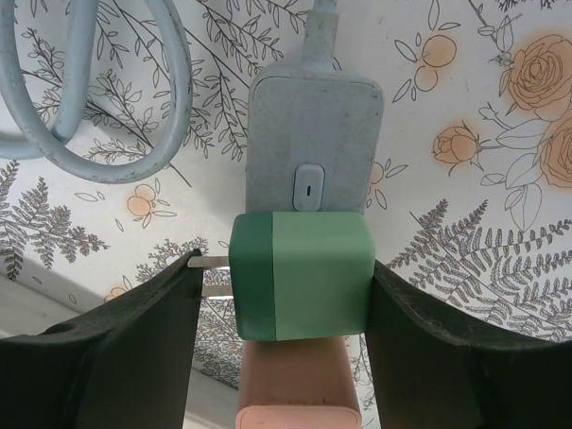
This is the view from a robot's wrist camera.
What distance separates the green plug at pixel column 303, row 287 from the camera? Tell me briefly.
Roughly 12.3 cm.

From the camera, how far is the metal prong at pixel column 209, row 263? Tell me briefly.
Approximately 13.6 cm.

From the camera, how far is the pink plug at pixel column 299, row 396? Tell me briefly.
12.3 cm, roughly.

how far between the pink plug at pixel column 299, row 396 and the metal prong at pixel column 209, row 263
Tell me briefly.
Close to 5.5 cm.

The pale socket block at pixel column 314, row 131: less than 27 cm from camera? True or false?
true

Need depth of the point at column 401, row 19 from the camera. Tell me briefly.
Its depth is about 13.1 cm.

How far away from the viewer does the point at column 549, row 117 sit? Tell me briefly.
That's 15.0 cm.

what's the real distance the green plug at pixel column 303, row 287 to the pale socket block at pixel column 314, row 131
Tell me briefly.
Looks like 5.1 cm.

